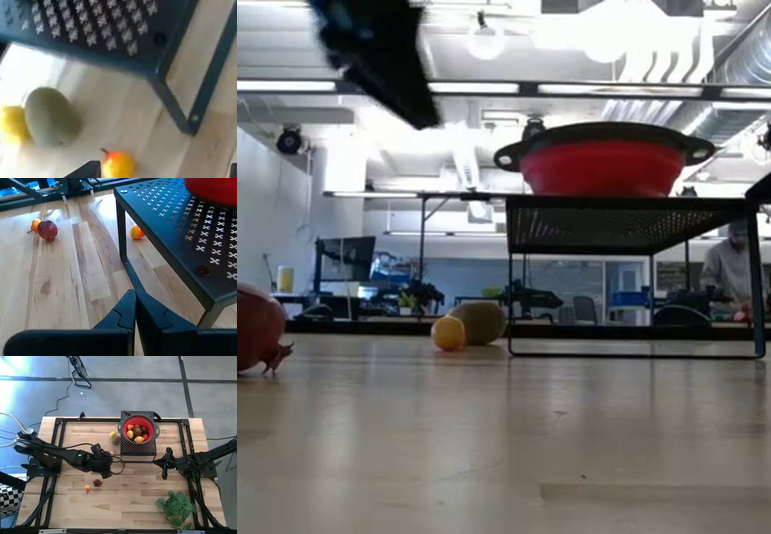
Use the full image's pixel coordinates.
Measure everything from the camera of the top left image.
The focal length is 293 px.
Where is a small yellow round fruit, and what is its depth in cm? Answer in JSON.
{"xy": [13, 123], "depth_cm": 32.6}
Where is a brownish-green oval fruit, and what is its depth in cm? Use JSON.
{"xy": [51, 116], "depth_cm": 30.3}
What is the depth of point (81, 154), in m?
0.326
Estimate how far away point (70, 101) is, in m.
0.355
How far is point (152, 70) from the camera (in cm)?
17.8
